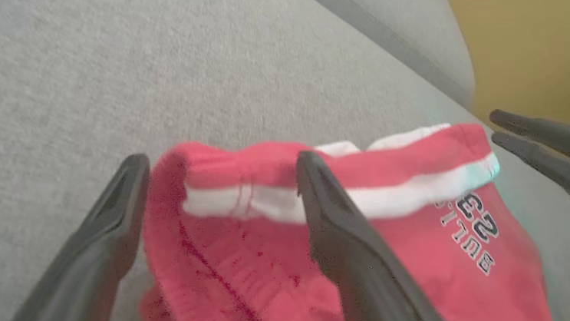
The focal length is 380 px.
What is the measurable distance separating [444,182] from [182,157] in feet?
0.684

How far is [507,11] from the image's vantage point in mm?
799

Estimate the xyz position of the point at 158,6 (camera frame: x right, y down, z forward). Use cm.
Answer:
(-6.9, -8.6, 19.4)

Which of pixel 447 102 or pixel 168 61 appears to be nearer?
pixel 168 61

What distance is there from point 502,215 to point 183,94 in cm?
26.9

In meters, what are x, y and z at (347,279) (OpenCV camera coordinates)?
(0.012, 0.023, 0.078)

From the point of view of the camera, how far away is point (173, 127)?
0.164 meters

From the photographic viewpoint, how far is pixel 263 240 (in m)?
0.126

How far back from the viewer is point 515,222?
33.2 cm

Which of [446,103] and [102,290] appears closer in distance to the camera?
[102,290]

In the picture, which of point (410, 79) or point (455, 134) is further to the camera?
point (410, 79)

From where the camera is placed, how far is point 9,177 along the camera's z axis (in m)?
0.113

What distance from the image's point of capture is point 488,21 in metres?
0.824

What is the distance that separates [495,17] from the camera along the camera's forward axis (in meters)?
0.814

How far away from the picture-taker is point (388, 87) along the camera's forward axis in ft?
1.125

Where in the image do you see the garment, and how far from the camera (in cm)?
(251, 269), 12.3 cm

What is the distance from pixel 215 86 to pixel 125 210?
0.124m

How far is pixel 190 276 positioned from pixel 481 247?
230 mm
